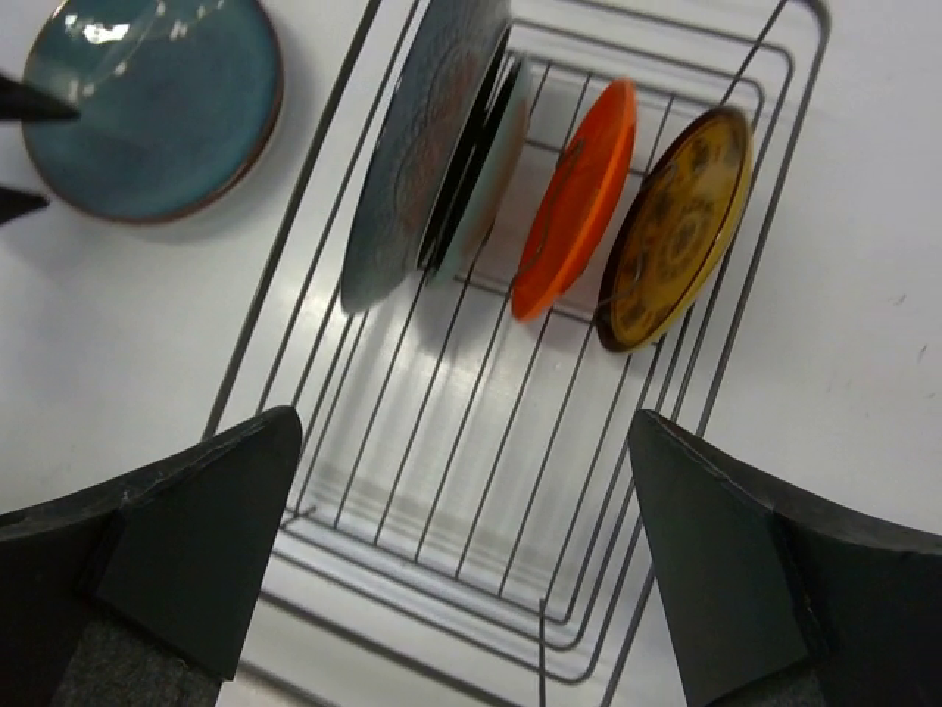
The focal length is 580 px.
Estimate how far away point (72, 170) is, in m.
0.437
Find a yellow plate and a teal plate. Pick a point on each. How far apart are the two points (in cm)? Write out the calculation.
Yellow plate: pixel (679, 229), depth ~ 34.1 cm
Teal plate: pixel (174, 81), depth ~ 44.9 cm
Gap in the image plane ~ 38.5 cm
Depth gap = 44.9 - 34.1 = 10.8 cm
Total distance = sqrt(gap in the image plane**2 + depth gap**2) = sqrt(38.5**2 + 10.8**2) = 40.0 cm
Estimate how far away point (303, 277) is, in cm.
43.9
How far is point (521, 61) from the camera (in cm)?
29.6
